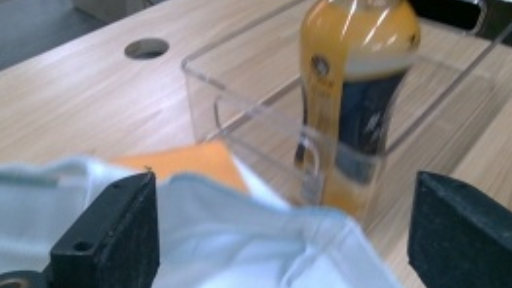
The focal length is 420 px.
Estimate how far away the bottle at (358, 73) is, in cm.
21.6
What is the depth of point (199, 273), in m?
0.216
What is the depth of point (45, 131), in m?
0.369
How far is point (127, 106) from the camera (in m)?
0.391
